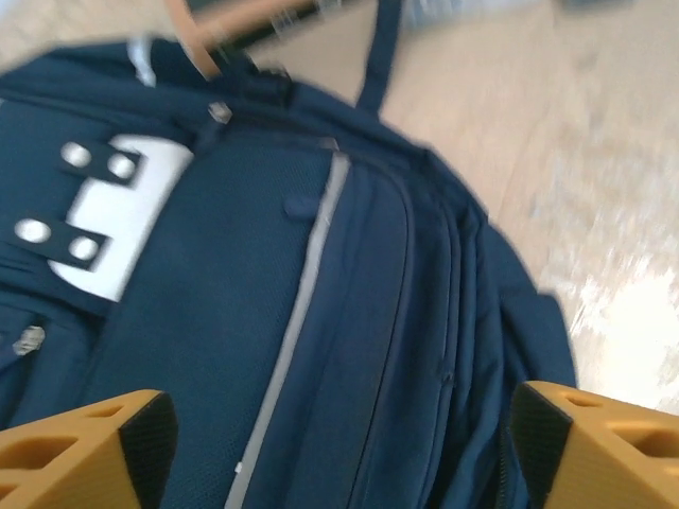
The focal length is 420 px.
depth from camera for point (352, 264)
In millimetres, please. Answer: 216 mm
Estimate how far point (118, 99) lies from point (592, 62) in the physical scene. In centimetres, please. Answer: 35.5 cm
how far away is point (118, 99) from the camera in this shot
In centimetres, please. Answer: 28.5 cm
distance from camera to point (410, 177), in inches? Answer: 9.7 in
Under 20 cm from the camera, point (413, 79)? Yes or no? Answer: No
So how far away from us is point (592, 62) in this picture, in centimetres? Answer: 31.8 cm
